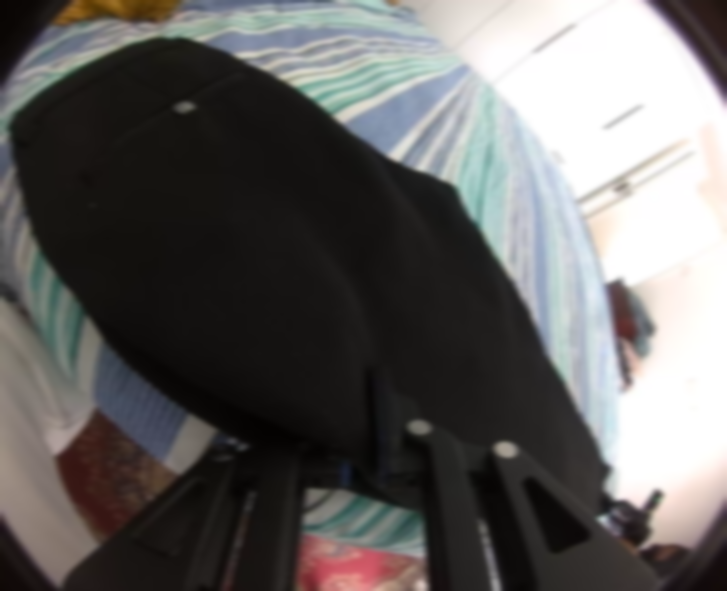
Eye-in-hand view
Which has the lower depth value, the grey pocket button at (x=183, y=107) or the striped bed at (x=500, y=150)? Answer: the grey pocket button
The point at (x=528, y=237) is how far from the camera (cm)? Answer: roughly 39.3 centimetres
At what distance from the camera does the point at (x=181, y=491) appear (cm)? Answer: roughly 4.6 centimetres
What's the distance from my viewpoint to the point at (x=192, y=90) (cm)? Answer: roughly 10.3 centimetres
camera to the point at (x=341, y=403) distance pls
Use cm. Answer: roughly 8.6 centimetres
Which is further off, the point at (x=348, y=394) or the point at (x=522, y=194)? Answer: the point at (x=522, y=194)
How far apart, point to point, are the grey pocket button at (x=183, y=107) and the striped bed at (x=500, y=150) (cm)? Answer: roughly 59.9 centimetres
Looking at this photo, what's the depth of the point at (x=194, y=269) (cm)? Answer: roughly 8.5 centimetres
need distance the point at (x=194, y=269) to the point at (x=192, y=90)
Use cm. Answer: roughly 11.5 centimetres
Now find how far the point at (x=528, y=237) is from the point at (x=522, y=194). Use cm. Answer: roughly 12.9 centimetres
